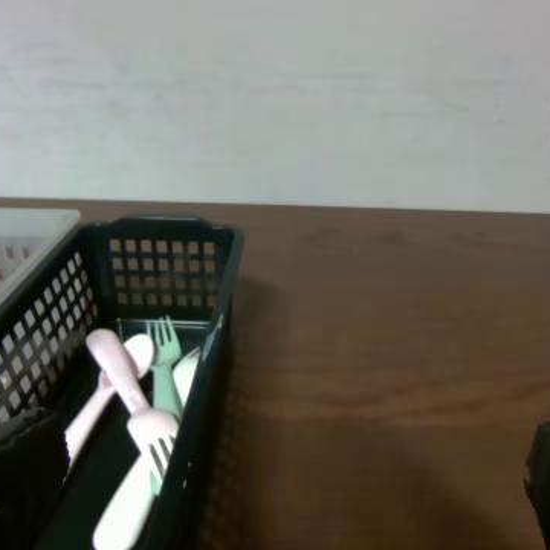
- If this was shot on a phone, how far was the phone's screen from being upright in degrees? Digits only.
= 31
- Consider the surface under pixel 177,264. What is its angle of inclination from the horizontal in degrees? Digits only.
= 88
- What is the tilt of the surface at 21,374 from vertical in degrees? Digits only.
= 2
